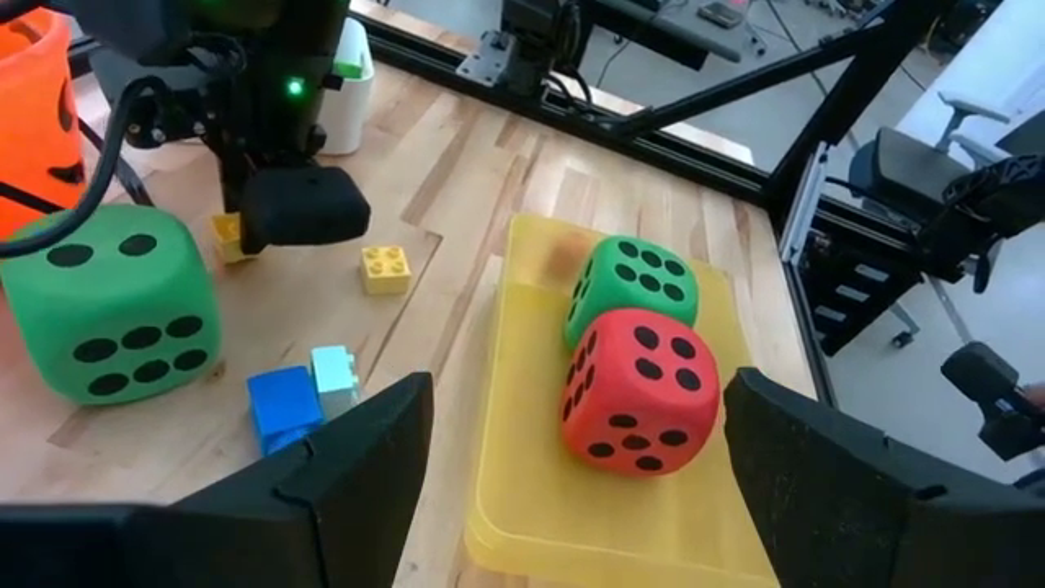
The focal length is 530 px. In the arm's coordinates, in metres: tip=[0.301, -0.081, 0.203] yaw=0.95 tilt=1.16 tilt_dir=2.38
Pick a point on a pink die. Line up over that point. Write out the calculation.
Pink die: pixel (639, 387)
Spot straight below the gripper: below the picture
Error right in the picture ≈ 0.099 m
Error up in the picture ≈ 0.115 m
Picture right, in the arm's axes = (cos(yaw), sin(yaw)) = (cos(0.95), sin(0.95)) = (0.582, 0.813)
Picture up, in the arm's axes = (-sin(yaw), cos(yaw)) = (-0.813, 0.582)
Move = error right × picture right + error up × picture up = 0.099 × (0.582, 0.813) + 0.115 × (-0.813, 0.582) = (-0.036, 0.147) m
Target = tip + move = (0.301, -0.081) + (-0.036, 0.147) = (0.265, 0.066) m
Length of the move = √((-0.036)² + 0.147²) = 0.151 m
Lined up already (within 0.02 m)? 0.151 ≥ 0.02, so no
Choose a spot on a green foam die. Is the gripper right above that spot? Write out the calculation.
Green foam die: pixel (105, 311)
Spot straight below the gripper: below the picture
Error right in the picture ≈ -0.174 m
Error up in the picture ≈ 0.107 m
Picture right, in the arm's axes = (cos(yaw), sin(yaw)) = (cos(0.95), sin(0.95)) = (0.582, 0.813)
Picture up, in the arm's axes = (-sin(yaw), cos(yaw)) = (-0.813, 0.582)
Move = error right × picture right + error up × picture up = -0.174 × (0.582, 0.813) + 0.107 × (-0.813, 0.582) = (-0.188, -0.079) m
Target = tip + move = (0.301, -0.081) + (-0.188, -0.079) = (0.113, -0.160) m
Length of the move = √((-0.188)² + (-0.079)²) = 0.204 m
Lined up (within 0.02 m)? 0.204 ≥ 0.02, so no
